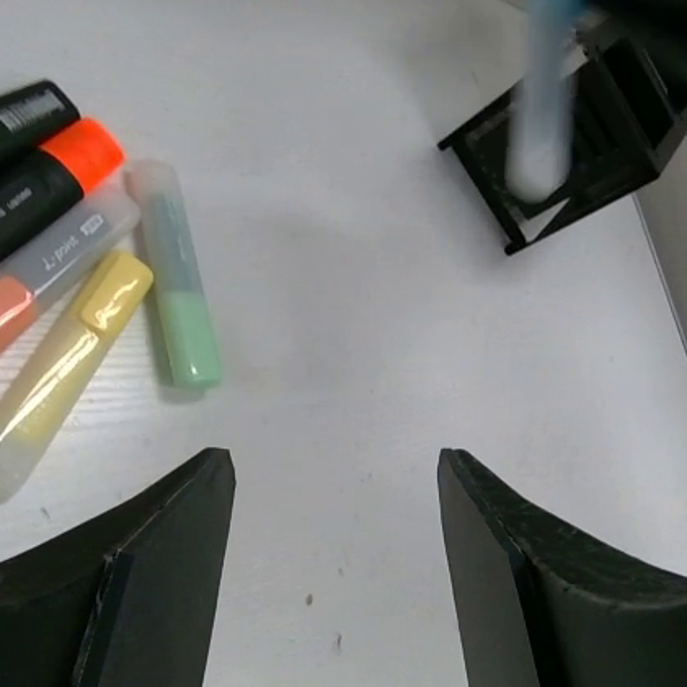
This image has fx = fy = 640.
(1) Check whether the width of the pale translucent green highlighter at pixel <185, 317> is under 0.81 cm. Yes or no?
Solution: No
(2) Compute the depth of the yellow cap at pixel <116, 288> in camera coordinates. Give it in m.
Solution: Around 0.280 m.
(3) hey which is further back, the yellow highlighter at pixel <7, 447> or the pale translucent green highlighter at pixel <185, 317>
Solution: The pale translucent green highlighter is further away.
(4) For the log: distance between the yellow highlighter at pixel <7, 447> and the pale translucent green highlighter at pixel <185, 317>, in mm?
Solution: I'd say 95 mm.
